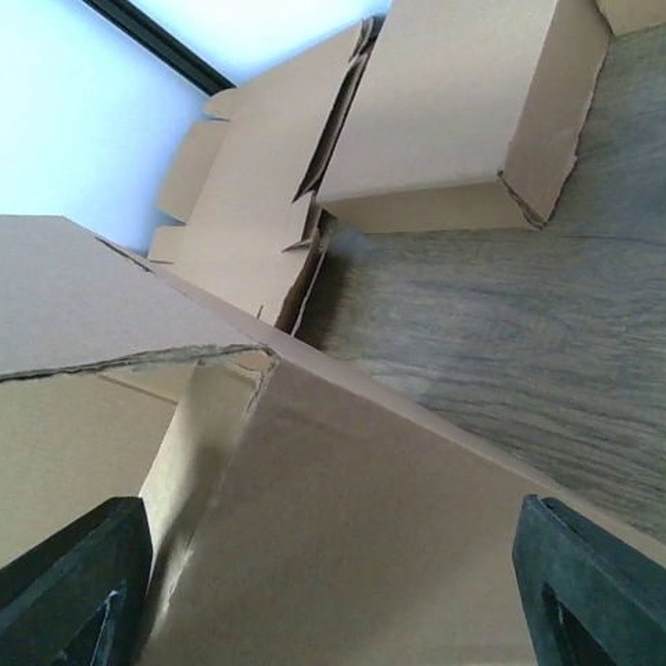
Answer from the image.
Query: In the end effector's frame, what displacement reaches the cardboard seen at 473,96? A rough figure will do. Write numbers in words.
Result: Four inches to the right, two inches up and thirteen inches forward.
